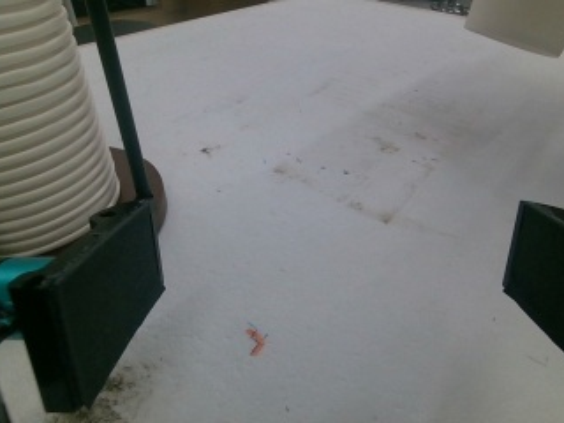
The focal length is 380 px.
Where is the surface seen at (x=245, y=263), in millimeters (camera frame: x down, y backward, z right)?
(22, -165, -15)

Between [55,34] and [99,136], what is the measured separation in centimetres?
4.3

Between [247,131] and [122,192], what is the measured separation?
102 mm

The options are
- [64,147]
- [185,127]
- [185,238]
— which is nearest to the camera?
[64,147]

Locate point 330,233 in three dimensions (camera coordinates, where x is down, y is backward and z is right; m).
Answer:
(0.010, -0.181, 0.023)

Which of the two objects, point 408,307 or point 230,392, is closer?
point 230,392

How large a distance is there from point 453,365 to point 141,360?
0.106 meters

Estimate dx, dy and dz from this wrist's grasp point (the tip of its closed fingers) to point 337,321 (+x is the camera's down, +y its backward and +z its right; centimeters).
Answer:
(3.5, -3.1, 0.6)

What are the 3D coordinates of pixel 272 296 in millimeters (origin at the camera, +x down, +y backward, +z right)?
(34, -151, -4)

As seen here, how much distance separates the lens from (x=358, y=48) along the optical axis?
1.356 ft

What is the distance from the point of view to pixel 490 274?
163 mm

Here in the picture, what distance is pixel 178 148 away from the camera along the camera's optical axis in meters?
0.238

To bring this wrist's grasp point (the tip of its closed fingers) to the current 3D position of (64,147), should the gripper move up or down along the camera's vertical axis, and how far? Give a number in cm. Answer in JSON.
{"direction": "up", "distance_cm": 3.0}

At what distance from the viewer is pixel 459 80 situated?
348 millimetres

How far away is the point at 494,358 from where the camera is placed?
0.131 m

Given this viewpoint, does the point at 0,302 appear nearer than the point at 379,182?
Yes

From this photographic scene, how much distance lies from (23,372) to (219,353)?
0.056m

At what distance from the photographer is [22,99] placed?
0.412ft

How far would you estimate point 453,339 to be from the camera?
0.450ft

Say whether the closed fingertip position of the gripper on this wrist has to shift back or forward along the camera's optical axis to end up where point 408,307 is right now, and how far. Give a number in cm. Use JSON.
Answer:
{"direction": "forward", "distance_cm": 3.6}

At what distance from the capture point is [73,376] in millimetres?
66

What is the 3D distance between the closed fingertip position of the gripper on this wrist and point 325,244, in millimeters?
64

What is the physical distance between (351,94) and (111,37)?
21.5cm

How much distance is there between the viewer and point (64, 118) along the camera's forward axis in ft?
0.462

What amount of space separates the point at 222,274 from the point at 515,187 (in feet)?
0.569

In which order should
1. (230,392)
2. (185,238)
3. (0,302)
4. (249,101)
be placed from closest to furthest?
(0,302), (230,392), (185,238), (249,101)
